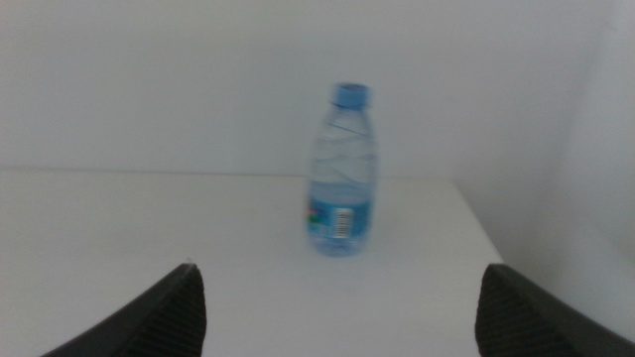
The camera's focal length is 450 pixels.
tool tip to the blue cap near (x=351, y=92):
28 centimeters.
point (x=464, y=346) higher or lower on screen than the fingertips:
Lower.
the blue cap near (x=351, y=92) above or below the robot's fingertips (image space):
Above.
